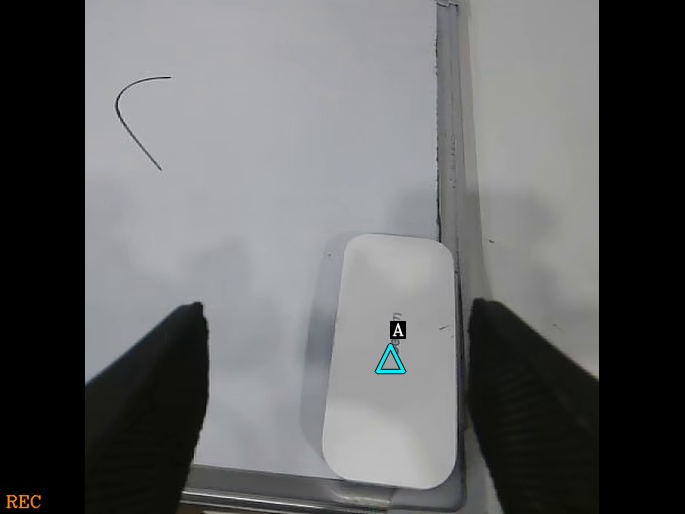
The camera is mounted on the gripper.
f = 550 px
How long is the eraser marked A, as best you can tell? around 129 mm
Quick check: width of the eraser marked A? 59 mm wide.
